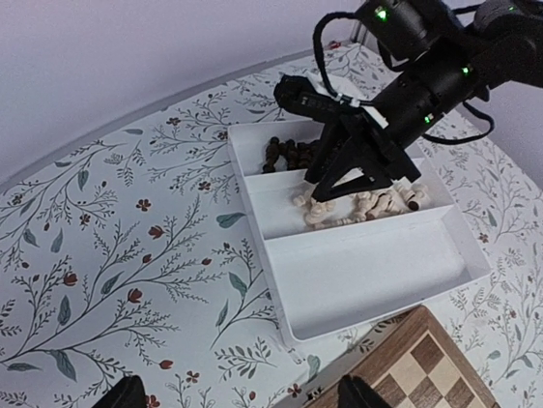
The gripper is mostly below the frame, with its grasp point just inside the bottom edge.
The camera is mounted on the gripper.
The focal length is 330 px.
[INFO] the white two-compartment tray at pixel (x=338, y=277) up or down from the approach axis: down
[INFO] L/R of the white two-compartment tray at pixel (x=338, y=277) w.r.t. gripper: right
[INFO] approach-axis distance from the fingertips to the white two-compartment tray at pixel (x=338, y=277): 21.6 centimetres
